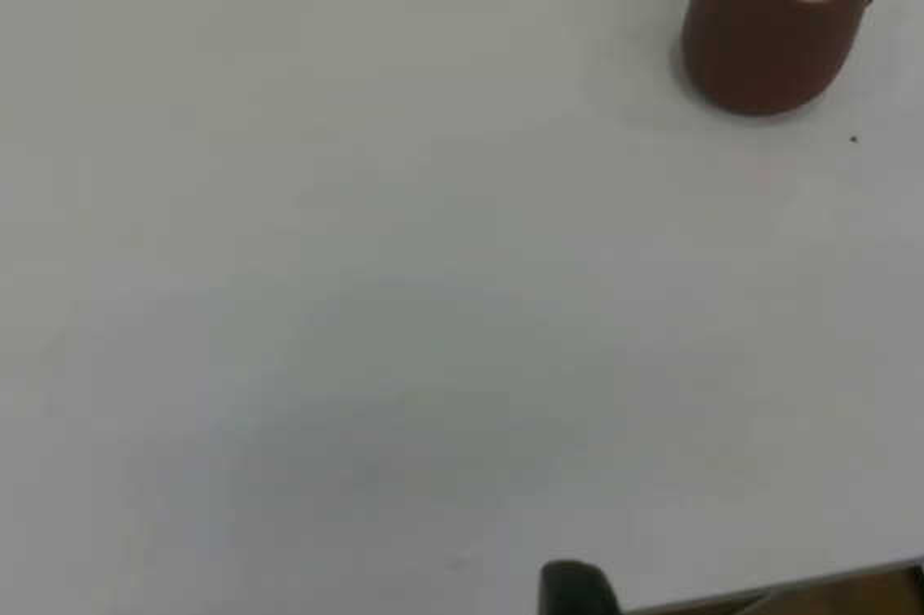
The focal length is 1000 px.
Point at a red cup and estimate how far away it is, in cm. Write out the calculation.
Pixel: (763, 59)
Edge pixels: (683, 58), (846, 58)
Size in the image = 846 - 683 = 163 px
Physical size ~ 8.8 cm
Distance from the camera = focal length * physical size / size in the image = 1000 * 8.8 / 163 = 54.0 cm
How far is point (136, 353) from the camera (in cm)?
51.8
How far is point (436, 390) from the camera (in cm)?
50.9
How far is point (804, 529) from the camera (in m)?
0.478
